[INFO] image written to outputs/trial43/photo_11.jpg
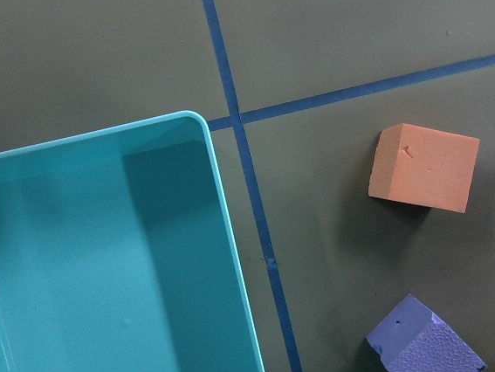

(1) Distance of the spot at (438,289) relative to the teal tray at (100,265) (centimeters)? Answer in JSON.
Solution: {"result_cm": 31.4}
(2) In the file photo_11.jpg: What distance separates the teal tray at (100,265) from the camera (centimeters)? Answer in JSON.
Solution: {"result_cm": 37.2}
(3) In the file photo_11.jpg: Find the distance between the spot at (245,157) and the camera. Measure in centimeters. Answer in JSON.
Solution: {"result_cm": 37.1}
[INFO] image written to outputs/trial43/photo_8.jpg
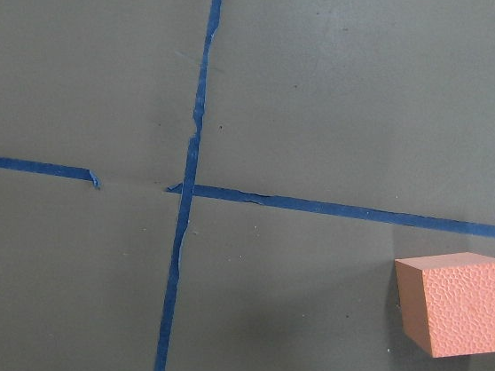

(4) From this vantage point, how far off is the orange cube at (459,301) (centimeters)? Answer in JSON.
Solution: {"result_cm": 27.8}
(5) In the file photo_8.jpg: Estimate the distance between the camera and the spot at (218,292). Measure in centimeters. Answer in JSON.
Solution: {"result_cm": 34.9}
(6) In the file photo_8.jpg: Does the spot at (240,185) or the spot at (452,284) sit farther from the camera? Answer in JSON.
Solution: {"result": "spot at (240,185)"}
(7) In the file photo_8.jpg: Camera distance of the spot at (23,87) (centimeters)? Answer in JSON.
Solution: {"result_cm": 37.0}
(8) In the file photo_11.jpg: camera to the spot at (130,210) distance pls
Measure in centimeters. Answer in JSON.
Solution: {"result_cm": 37.1}
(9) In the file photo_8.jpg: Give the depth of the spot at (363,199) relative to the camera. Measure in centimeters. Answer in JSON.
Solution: {"result_cm": 34.5}
